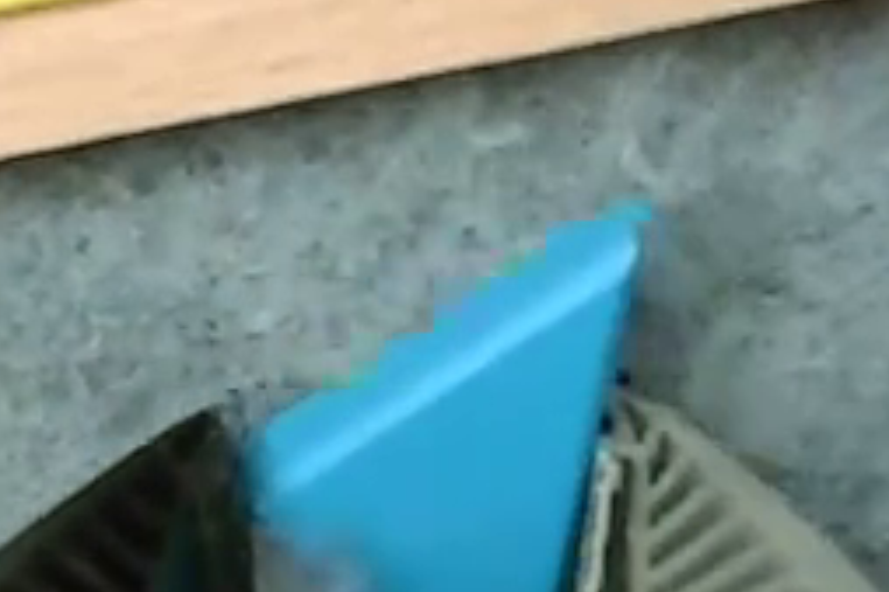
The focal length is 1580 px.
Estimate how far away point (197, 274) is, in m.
0.122
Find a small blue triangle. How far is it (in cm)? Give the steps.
Pixel: (428, 481)
Edges: (295, 406), (589, 472)
Size in the image = √((589 − 295)² + (472 − 406)²) = 301 px
True size ≈ 2.3 cm
Distance from the camera = focal length × true size / size in the image = 1580 × 2.3 / 301 = 12.1 cm
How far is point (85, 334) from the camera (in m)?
0.124
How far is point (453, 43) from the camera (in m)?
0.104
